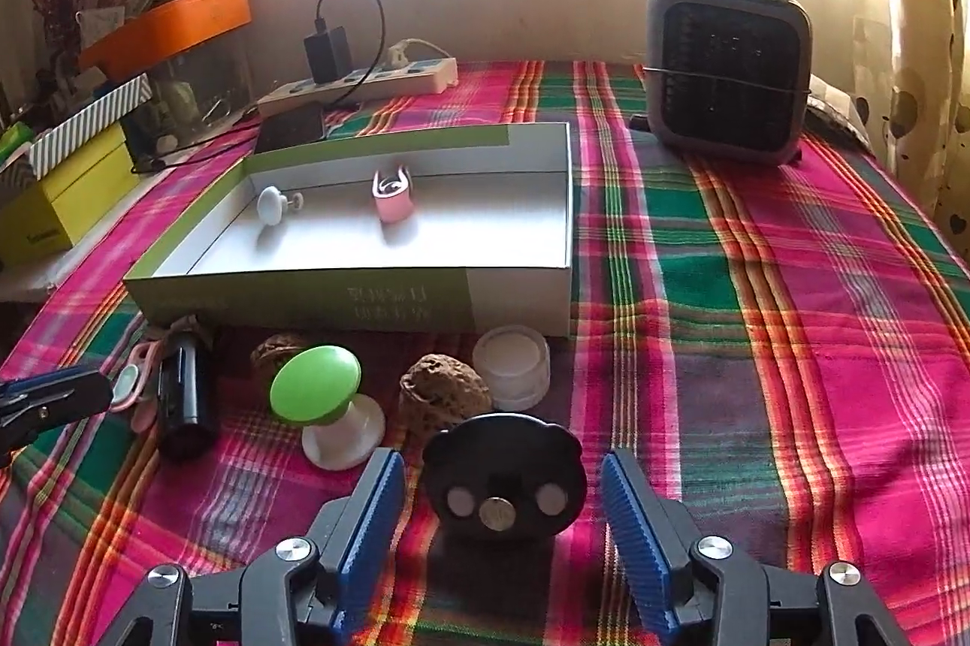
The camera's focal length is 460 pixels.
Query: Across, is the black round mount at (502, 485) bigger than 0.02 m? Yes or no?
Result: Yes
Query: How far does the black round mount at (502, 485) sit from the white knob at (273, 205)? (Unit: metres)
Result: 0.237
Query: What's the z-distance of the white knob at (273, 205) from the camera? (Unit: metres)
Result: 0.262
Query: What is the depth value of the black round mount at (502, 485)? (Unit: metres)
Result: 0.123
